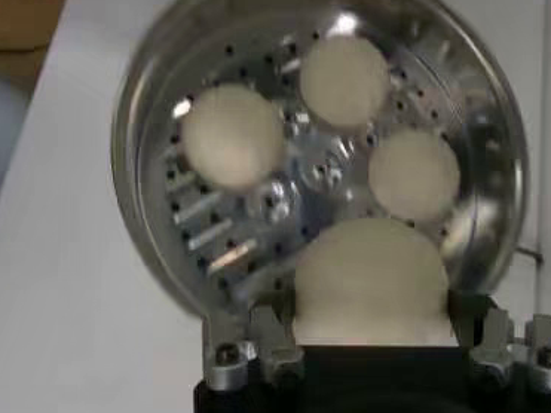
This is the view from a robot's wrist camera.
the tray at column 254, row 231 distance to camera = 38 cm
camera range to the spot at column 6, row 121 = 106 cm
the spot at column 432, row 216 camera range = 37 cm
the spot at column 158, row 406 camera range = 49 cm
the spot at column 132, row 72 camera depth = 33 cm
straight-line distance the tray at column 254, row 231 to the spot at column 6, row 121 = 87 cm
